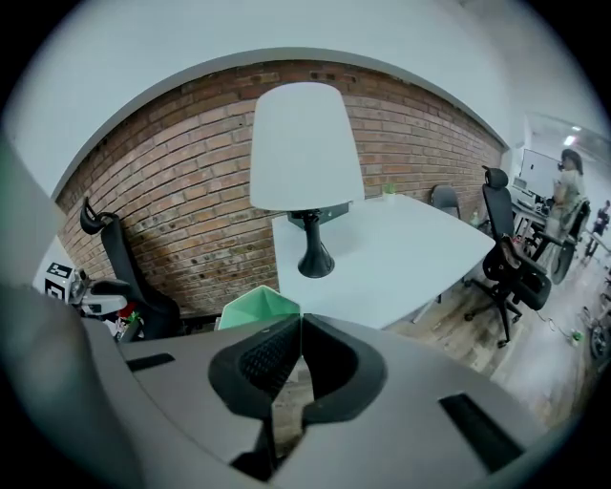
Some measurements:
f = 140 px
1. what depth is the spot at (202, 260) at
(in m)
Maybe 0.738 metres.
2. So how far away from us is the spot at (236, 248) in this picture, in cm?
I'd estimate 75.6 centimetres.
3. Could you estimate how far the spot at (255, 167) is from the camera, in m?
Looks like 0.212 metres.
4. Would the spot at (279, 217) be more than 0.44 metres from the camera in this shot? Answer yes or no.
yes
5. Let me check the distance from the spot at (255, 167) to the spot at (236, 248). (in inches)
approx 25.1 inches
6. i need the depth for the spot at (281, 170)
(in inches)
Maybe 7.2 inches.
